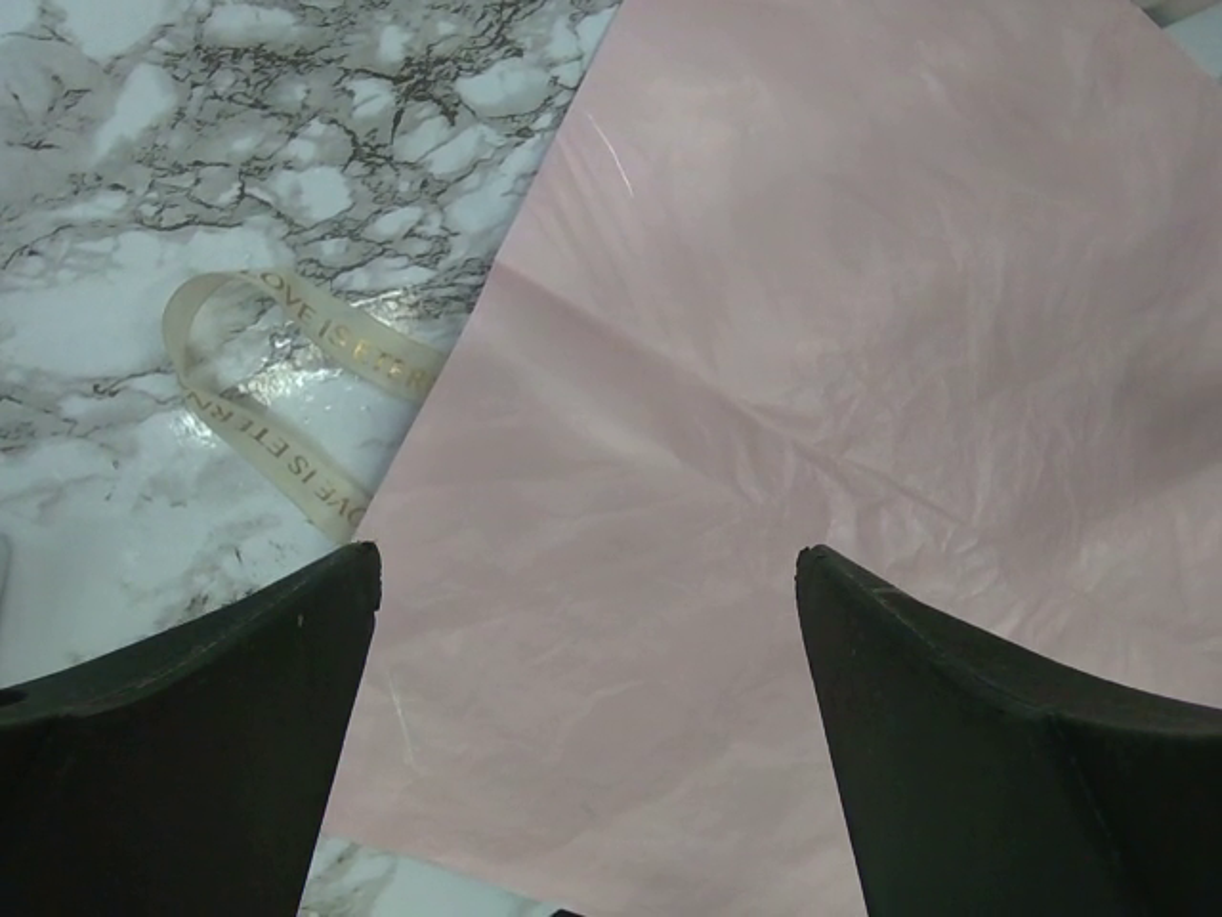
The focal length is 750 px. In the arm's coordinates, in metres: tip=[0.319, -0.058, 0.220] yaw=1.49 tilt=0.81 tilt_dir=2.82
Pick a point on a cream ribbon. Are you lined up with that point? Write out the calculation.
Cream ribbon: pixel (401, 363)
Spot straight below the gripper: (496, 471)
Offset right in the image ~ -0.040 m
Offset up in the image ~ 0.047 m
Image right, in the arm's axes = (cos(yaw), sin(yaw)) = (cos(1.49), sin(1.49)) = (0.081, 0.997)
Image up, in the arm's axes = (-sin(yaw), cos(yaw)) = (-0.997, 0.081)
Move = offset right * image right + offset up * image up = -0.040 * (0.081, 0.997) + 0.047 * (-0.997, 0.081) = (-0.050, -0.036) m
Goal = tip + move = (0.319, -0.058) + (-0.050, -0.036) = (0.269, -0.094) m
Length of the move = sqrt((-0.050)**2 + (-0.036)**2) = 0.062 m
Lined up (within 0.02 m)? 0.062 >= 0.02, so no
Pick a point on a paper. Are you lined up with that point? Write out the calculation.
Paper: pixel (860, 276)
Spot straight below the gripper: (496, 471)
Offset right in the image ~ 0.184 m
Offset up in the image ~ 0.093 m
Image right, in the arm's axes = (cos(yaw), sin(yaw)) = (cos(1.49), sin(1.49)) = (0.081, 0.997)
Image up, in the arm's axes = (-sin(yaw), cos(yaw)) = (-0.997, 0.081)
Move = offset right * image right + offset up * image up = 0.184 * (0.081, 0.997) + 0.093 * (-0.997, 0.081) = (-0.078, 0.191) m
Goal = tip + move = (0.319, -0.058) + (-0.078, 0.191) = (0.241, 0.133) m
Length of the move = sqrt((-0.078)**2 + 0.191**2) = 0.206 m
Lined up (within 0.02 m)? 0.206 >= 0.02, so no
